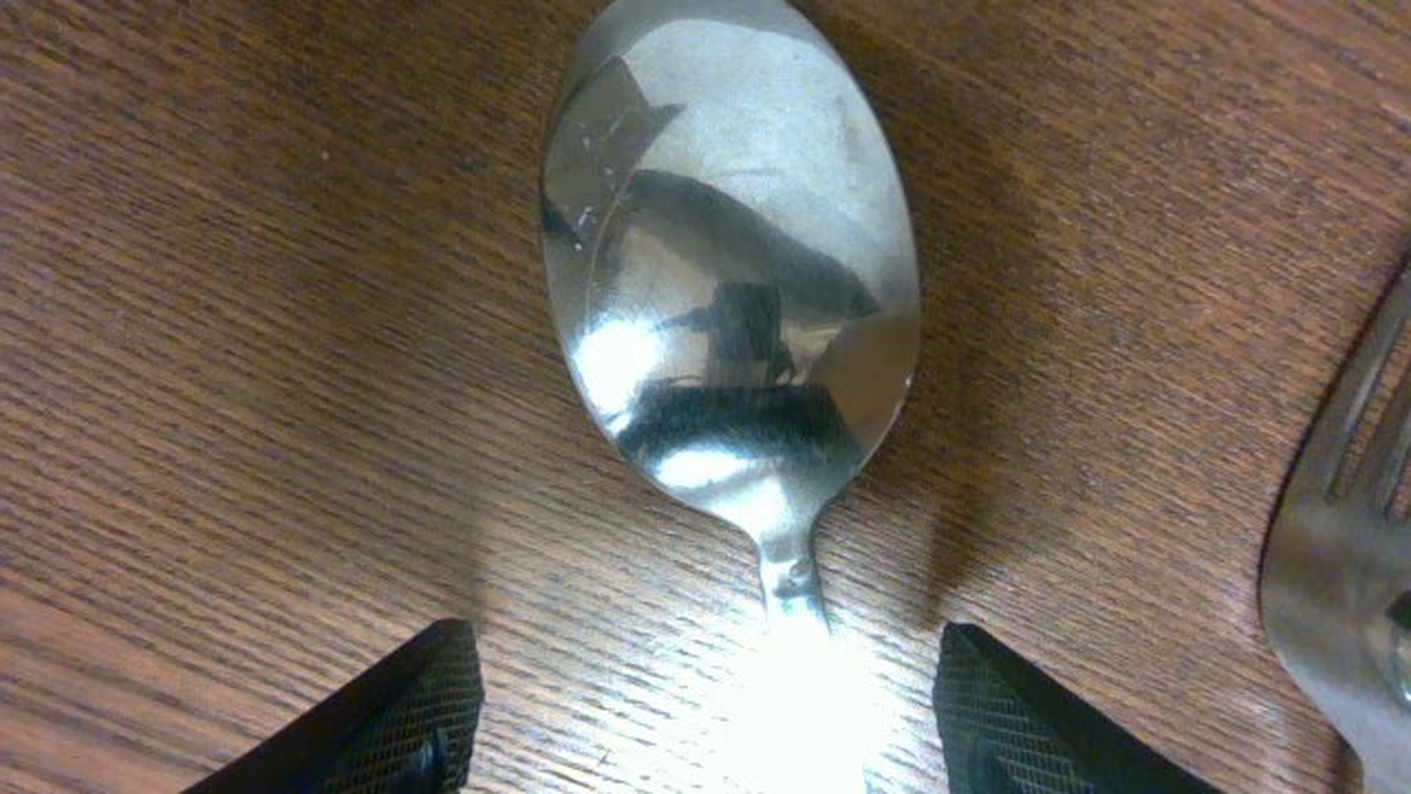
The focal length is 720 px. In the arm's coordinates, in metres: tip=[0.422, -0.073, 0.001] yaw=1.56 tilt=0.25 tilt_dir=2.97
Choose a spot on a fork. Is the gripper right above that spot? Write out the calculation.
Fork: at (1334, 576)
Where the gripper would land: (695, 616)
Gap right in the image: about 0.093 m
Gap up in the image: about 0.007 m
Image right, in the arm's axes = (cos(yaw), sin(yaw)) = (cos(1.56), sin(1.56)) = (0.011, 1.000)
Image up, in the arm's axes = (-sin(yaw), cos(yaw)) = (-1.000, 0.011)
Move = gap right * image right + gap up * image up = 0.093 * (0.011, 1.000) + 0.007 * (-1.000, 0.011) = (-0.006, 0.093) m
New position = tip + move = (0.422, -0.073) + (-0.006, 0.093) = (0.416, 0.020) m
Distance to move = sqrt((-0.006)^2 + 0.093^2) = 0.093 m
Lined up (within 0.02 m)? 0.093 >= 0.02, so no
